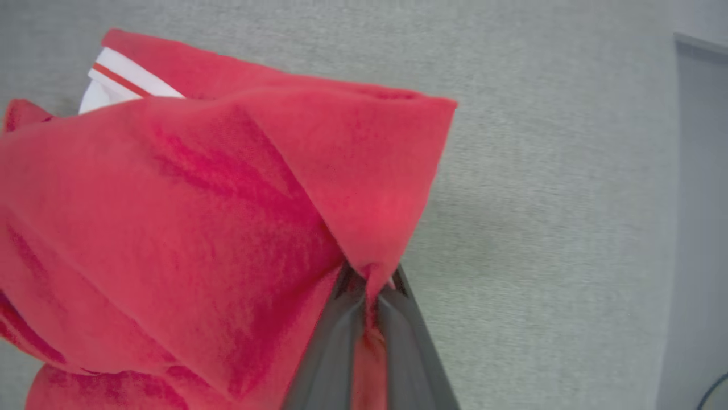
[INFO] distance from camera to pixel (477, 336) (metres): 0.185
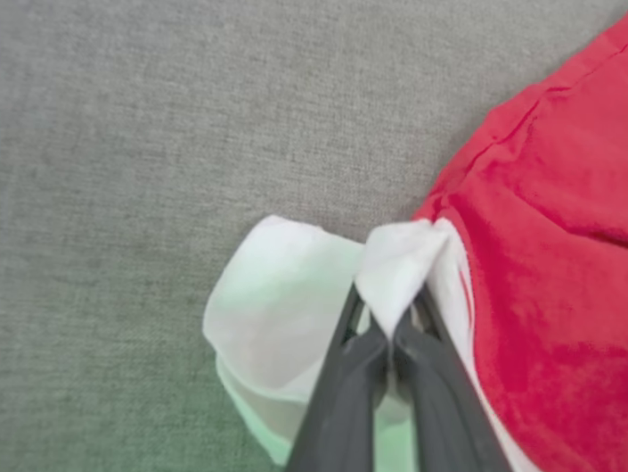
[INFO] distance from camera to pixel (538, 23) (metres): 0.191
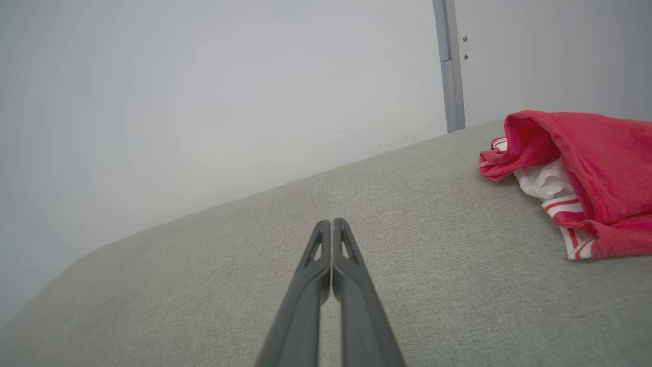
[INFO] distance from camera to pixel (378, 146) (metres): 0.643
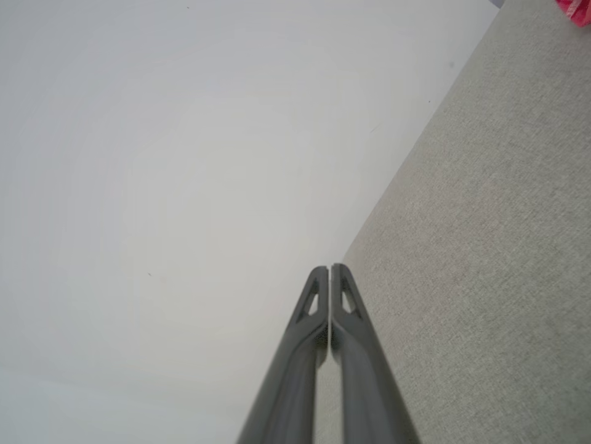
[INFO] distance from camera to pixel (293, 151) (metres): 0.571
